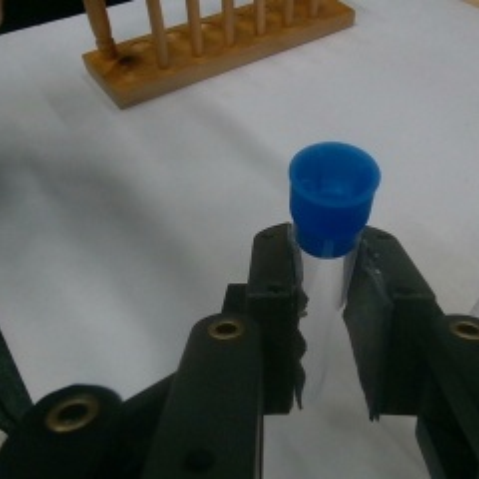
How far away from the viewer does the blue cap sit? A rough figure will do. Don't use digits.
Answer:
seven centimetres
